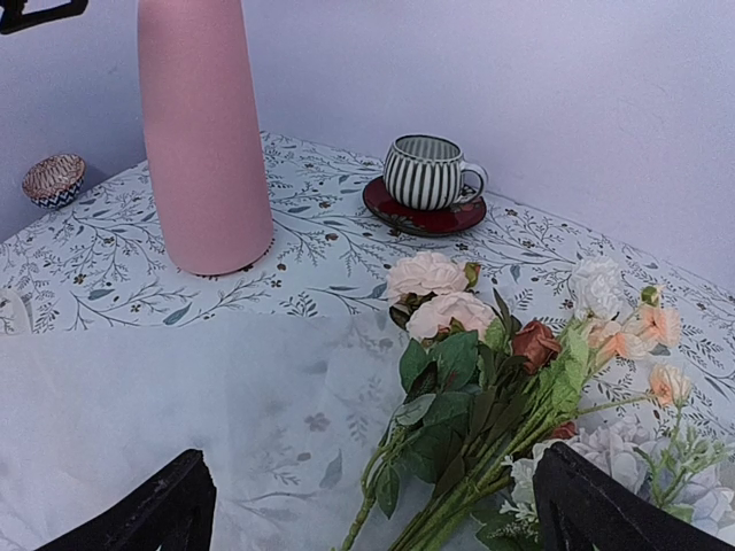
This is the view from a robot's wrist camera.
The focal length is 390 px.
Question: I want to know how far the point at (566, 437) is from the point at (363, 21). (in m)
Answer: 0.574 m

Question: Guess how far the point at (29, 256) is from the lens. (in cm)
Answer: 39.2 cm

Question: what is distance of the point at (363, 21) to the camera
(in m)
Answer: 0.498 m

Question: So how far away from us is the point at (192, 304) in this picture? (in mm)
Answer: 350 mm

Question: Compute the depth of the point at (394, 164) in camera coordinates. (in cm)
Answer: 45.1 cm

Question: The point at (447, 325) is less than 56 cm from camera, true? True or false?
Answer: true

